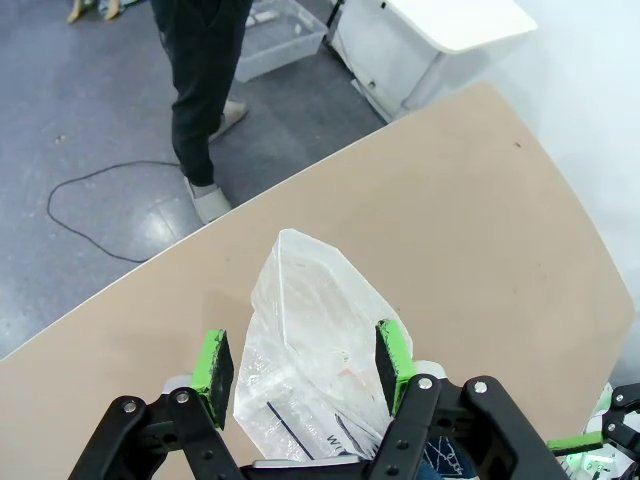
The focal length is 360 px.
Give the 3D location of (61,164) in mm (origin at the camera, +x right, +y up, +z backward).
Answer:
(-1131, 398, -1213)

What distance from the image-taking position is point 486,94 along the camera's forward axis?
586 mm

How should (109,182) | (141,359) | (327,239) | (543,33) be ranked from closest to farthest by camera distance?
1. (141,359)
2. (327,239)
3. (543,33)
4. (109,182)

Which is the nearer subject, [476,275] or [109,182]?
[476,275]

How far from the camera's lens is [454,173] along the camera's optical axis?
1.645 feet

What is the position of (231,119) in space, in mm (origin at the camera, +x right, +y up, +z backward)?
(-396, 573, -1387)

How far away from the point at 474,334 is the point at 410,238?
0.496 ft

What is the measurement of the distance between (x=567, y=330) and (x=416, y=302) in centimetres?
28.9

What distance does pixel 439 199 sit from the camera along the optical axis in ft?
1.576

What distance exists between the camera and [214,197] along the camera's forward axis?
1.265 m

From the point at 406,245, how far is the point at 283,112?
125.7 cm

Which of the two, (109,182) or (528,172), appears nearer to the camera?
(528,172)

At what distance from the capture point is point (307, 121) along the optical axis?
4.965ft

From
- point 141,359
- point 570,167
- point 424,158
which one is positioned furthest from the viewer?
point 570,167

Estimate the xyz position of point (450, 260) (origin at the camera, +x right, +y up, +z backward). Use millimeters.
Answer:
(162, -3, -457)

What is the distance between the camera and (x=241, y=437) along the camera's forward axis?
331mm

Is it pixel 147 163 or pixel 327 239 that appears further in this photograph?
pixel 147 163

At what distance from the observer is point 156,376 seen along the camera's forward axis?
12.91 inches

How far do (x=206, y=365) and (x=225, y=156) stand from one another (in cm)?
138.3

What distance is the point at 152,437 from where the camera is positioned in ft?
0.300

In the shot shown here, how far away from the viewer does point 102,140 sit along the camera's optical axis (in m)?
1.290

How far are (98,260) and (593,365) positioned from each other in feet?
4.884

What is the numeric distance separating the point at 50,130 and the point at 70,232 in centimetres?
55.3
